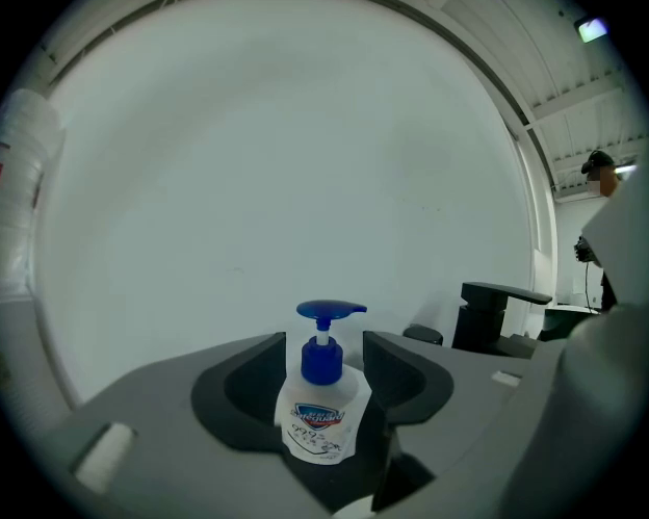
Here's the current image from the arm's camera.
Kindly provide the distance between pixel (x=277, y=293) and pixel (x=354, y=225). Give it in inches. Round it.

4 inches

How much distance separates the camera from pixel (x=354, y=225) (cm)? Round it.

14 centimeters

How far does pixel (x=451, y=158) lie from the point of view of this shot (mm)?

180 millimeters

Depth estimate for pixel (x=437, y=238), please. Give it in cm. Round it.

17 centimeters

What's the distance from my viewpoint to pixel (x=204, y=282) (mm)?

115 millimeters

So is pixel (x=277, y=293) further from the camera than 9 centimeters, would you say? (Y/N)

Y

